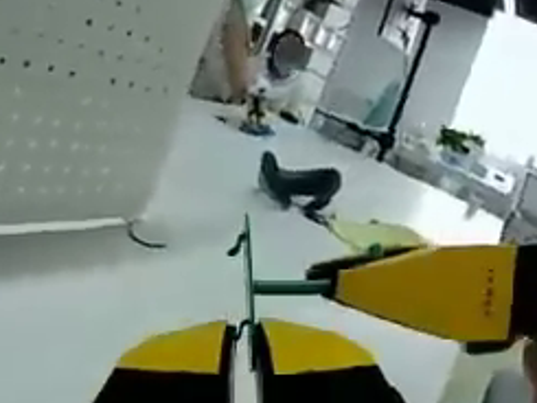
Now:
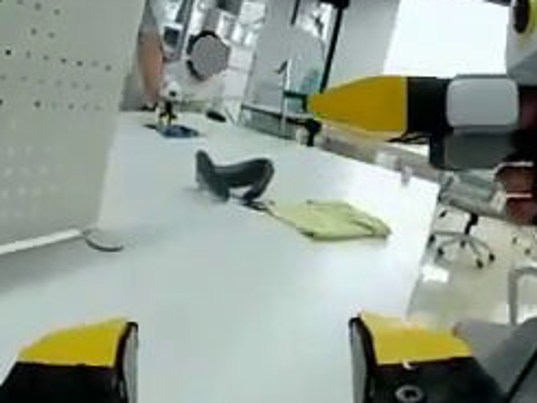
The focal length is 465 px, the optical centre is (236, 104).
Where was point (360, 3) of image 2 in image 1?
[448, 22]
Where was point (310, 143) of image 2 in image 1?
[379, 158]
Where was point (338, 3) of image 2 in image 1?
[427, 18]
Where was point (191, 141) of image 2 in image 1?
[263, 140]
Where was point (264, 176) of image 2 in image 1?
[330, 187]
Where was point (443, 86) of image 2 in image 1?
moved
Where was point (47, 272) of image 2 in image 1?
[77, 261]
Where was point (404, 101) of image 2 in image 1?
moved
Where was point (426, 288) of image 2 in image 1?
hidden
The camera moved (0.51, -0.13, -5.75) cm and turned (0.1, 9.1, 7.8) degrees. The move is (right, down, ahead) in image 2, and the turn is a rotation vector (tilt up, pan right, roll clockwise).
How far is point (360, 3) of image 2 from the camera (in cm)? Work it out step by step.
Match in image 1: (448, 22)
Lens distortion: too large to triangulate
Estimated depth ≈ 593.5 cm
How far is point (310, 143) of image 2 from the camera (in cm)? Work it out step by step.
Match in image 1: (379, 158)
Lens distortion: small
With the camera's turn undone = (379, 158) rotated by (-0.1, -9.1, -7.8) degrees = (307, 143)
Parallax in x = 307 − 310 = -3 px, too small to triangulate
Estimated depth ≈ 231.5 cm
